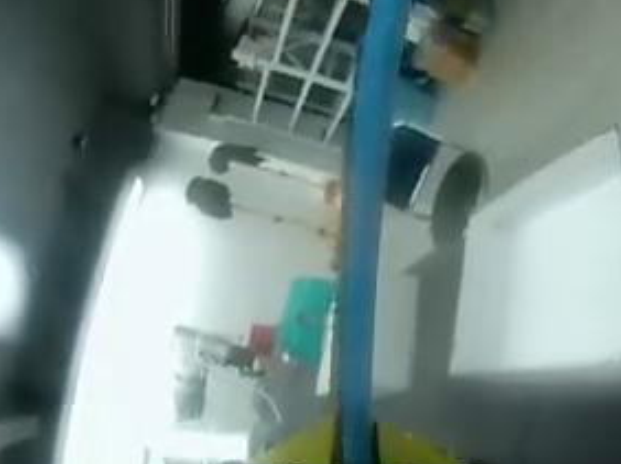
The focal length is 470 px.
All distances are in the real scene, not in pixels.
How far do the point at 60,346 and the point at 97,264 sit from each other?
960mm

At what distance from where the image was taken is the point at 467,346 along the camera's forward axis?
2.269ft

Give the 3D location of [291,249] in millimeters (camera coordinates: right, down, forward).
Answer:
(-198, 181, 4831)

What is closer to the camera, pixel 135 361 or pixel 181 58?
pixel 135 361

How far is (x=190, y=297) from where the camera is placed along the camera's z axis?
15.012 ft

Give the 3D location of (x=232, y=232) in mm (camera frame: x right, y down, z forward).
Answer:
(-817, -4, 4803)

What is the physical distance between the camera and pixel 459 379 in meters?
0.860

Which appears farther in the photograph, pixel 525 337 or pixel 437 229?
pixel 437 229

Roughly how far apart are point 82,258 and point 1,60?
2453 millimetres

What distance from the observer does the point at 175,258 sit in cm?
466.5

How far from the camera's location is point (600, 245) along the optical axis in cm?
55.9

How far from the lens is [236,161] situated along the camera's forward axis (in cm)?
496.8

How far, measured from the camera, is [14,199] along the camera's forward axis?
11.348ft

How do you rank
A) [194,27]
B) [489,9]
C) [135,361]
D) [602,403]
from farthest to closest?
[194,27]
[135,361]
[489,9]
[602,403]

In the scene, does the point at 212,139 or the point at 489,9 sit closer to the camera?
the point at 489,9

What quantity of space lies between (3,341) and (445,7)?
192.36 inches

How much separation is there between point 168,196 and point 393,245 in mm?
2515

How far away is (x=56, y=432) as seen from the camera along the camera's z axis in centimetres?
407.1

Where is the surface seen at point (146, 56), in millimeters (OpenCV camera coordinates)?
(-1766, -1856, 4469)

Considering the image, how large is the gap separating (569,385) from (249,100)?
5164mm

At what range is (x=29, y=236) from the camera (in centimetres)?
392.5

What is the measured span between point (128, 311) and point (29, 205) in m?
1.477

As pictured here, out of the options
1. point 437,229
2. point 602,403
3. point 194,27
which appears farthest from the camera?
point 194,27
